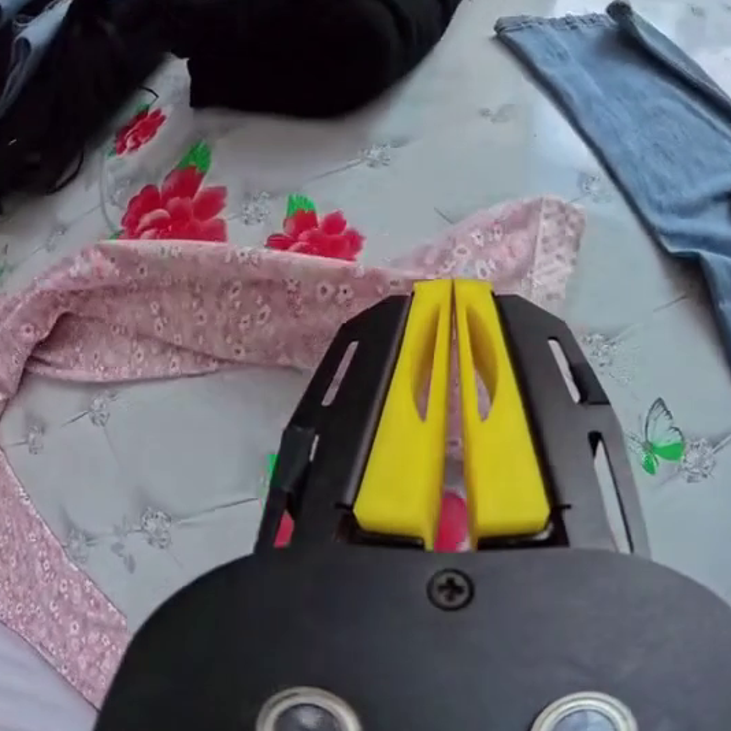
For this image, determine the depth of the spot at (244,378). Report lengths in centimetres.

28cm or so.

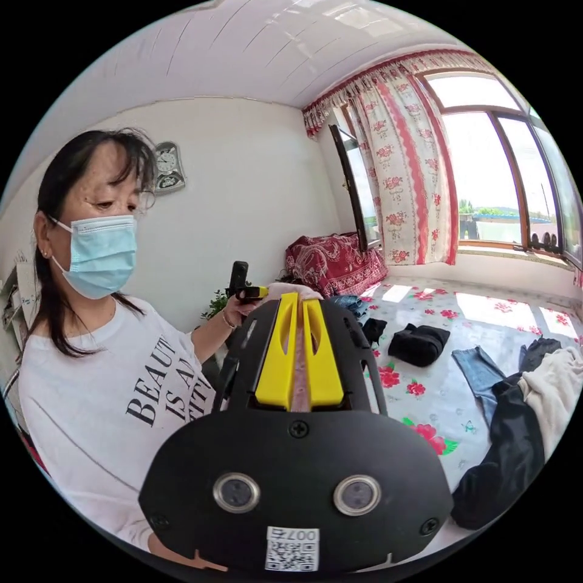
For this image, determine the depth of the spot at (197,310). Report lengths in centimetres.

130cm or so.

